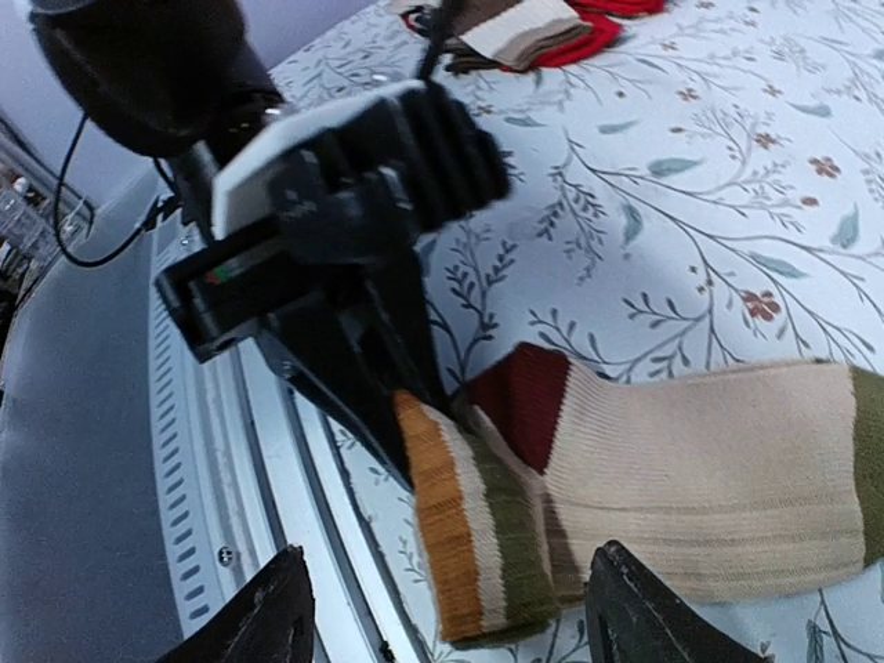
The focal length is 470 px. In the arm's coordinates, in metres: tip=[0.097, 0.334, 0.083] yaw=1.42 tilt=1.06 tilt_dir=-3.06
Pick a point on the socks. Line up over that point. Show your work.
Socks: at (718, 470)
Where the gripper would land: (493, 573)
Error right in the image ≈ 0.070 m
Error up in the image ≈ 0.025 m
Image right, in the arm's axes = (cos(yaw), sin(yaw)) = (cos(1.42), sin(1.42)) = (0.150, 0.989)
Image up, in the arm's axes = (-sin(yaw), cos(yaw)) = (-0.989, 0.150)
Move = error right * image right + error up * image up = 0.070 * (0.150, 0.989) + 0.025 * (-0.989, 0.150) = (-0.014, 0.073) m
Target = tip + move = (0.097, 0.334) + (-0.014, 0.073) = (0.083, 0.407) m
Length of the move = sqrt((-0.014)^2 + 0.073^2) = 0.074 m
Lined up before moving (within 0.02 m)? 0.074 >= 0.02, so no
